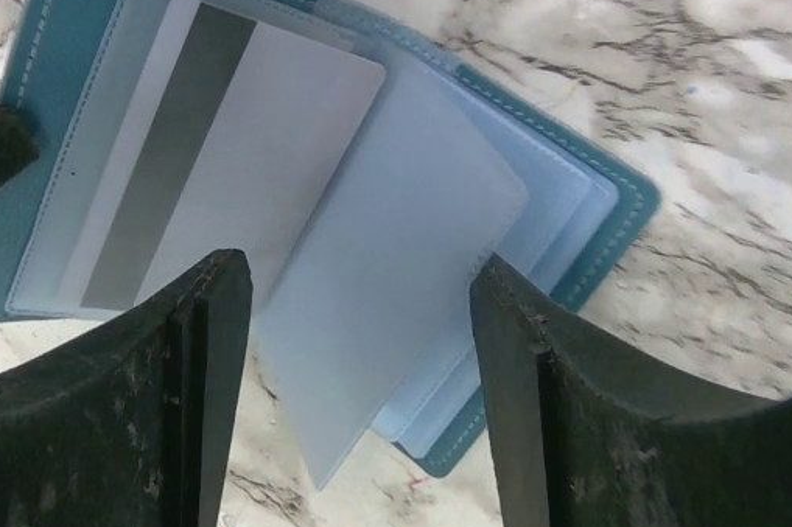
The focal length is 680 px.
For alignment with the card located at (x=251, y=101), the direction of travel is left.
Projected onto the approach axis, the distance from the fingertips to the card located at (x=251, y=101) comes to 3.1 cm.
